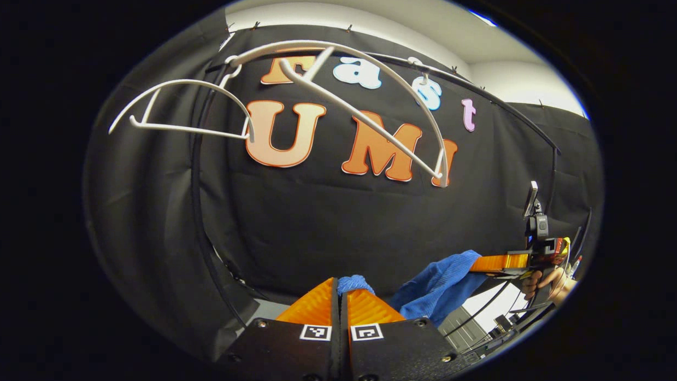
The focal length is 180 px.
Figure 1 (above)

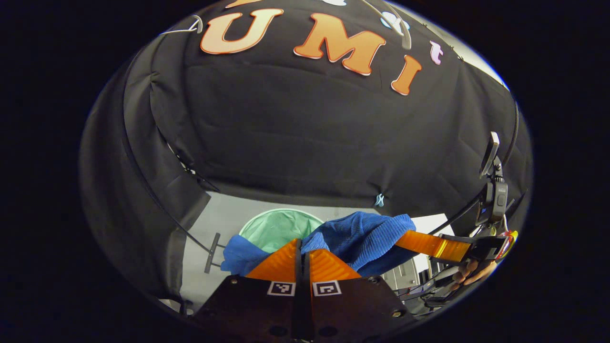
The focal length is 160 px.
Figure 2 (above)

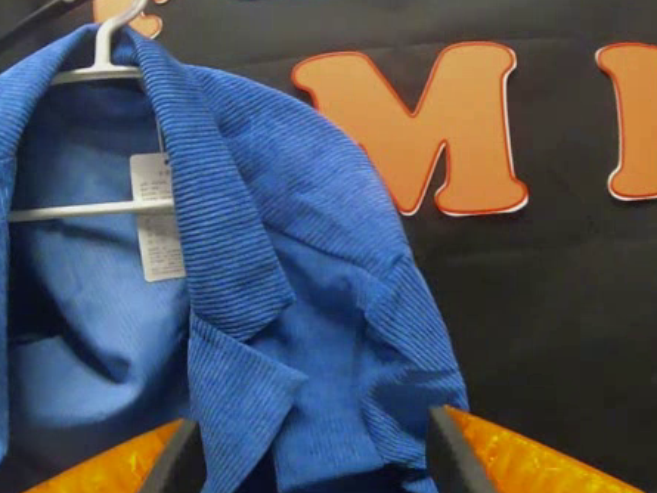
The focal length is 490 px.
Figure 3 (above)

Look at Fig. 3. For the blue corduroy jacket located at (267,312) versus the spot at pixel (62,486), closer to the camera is the spot at pixel (62,486).
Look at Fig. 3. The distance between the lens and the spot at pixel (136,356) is 30 cm.
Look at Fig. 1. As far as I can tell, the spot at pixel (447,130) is 73 cm from the camera.
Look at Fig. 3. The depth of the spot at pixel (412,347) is 29 cm.
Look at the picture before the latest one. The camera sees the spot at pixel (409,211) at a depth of 111 cm.
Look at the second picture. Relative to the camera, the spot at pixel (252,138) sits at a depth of 69 cm.
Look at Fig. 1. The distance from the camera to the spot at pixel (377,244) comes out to 84 cm.
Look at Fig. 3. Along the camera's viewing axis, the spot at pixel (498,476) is 10 cm out.
